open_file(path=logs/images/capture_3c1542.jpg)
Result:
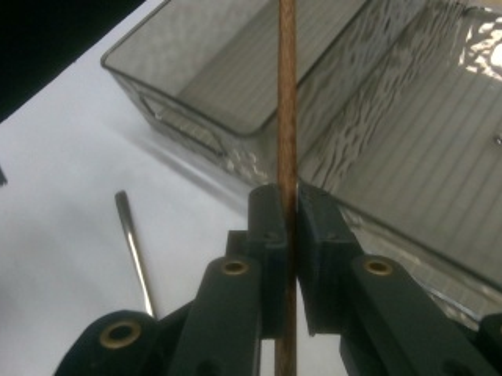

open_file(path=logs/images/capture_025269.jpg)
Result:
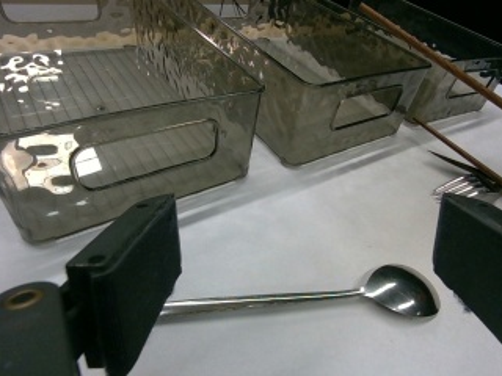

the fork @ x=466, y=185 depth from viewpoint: 29.2 cm
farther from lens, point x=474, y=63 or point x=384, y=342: point x=474, y=63
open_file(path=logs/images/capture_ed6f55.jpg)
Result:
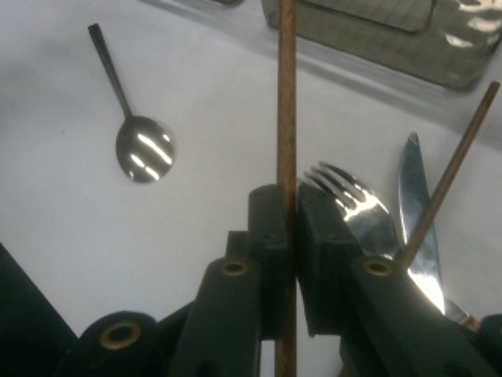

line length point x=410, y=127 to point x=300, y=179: 7.0 cm
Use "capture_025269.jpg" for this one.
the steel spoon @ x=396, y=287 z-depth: 20.6 cm
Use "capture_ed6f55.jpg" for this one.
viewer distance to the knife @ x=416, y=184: 16.8 cm
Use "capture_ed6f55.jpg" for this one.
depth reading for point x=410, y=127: 19.4 cm
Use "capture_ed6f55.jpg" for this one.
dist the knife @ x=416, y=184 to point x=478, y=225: 3.6 cm
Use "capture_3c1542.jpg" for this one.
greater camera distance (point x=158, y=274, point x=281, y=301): point x=158, y=274
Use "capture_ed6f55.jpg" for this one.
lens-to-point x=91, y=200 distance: 22.5 cm
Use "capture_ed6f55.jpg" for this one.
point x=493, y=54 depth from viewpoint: 18.4 cm
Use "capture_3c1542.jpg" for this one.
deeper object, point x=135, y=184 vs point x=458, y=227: point x=135, y=184
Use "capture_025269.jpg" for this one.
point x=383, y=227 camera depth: 24.7 cm
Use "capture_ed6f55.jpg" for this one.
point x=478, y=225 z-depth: 16.4 cm
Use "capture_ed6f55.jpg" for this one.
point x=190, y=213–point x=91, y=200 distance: 7.2 cm
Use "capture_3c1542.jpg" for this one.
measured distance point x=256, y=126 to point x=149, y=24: 11.9 cm
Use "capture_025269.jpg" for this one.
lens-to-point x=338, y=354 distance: 17.5 cm
